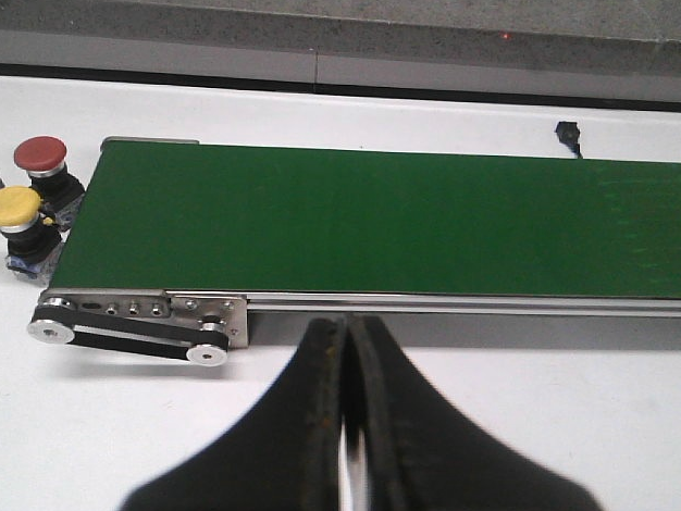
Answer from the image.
Q: I'm checking: the green belt at pixel (374, 216) further than 190 mm from the camera?
A: Yep
Q: Please tell me the depth of the yellow button at pixel (15, 207) as seen from the camera. I need it in millimeters.
A: About 382 mm
Q: For this image, is the red button at pixel (42, 156) less than 820 mm away from the camera?
A: Yep
Q: depth from camera for the surface at (258, 112)
I need it in millimeters.
A: About 594 mm
Q: Guess how far the surface at (454, 11) is from the lens. I need it in millimeters.
A: About 574 mm
Q: Quick one: how much further out is the surface at (116, 62) than the surface at (269, 212)? I need it in millimeters.
A: About 192 mm
Q: Tell me if the surface at (553, 99) is nearer to the camera than 400 mm.
A: Nope
